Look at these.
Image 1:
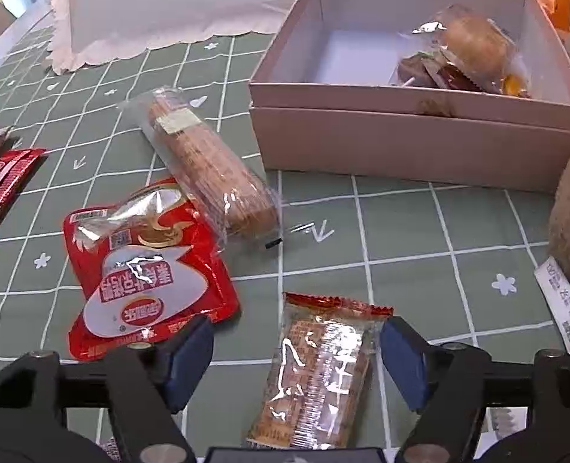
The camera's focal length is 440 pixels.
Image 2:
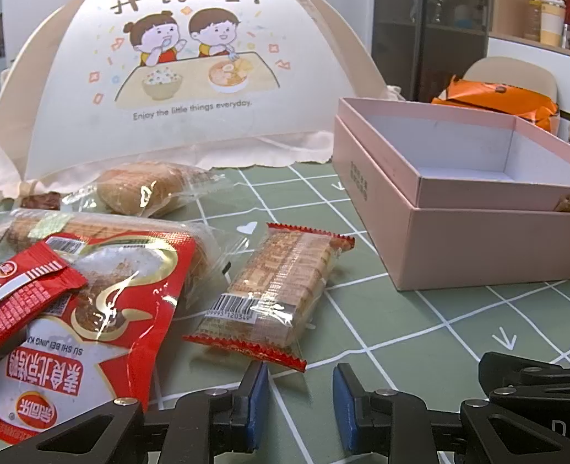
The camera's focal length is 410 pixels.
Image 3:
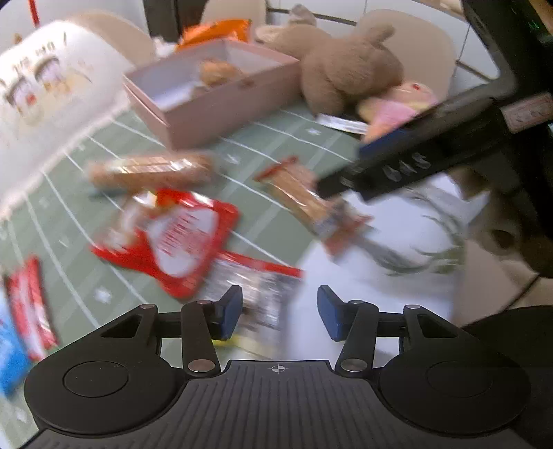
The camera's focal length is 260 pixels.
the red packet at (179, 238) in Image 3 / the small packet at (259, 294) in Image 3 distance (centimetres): 8.0
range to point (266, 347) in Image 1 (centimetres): 21.8
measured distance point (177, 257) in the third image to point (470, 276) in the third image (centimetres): 26.3
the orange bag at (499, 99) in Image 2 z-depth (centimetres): 40.2
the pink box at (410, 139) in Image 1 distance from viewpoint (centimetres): 24.5
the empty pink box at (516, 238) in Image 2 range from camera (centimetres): 21.0
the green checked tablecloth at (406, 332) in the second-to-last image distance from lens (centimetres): 19.3
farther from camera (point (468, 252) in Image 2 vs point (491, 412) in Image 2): point (468, 252) in Image 2
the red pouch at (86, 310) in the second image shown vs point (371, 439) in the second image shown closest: point (371, 439) in the second image shown
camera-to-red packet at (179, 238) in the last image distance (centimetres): 20.5
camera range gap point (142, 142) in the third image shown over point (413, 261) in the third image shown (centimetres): 9.4
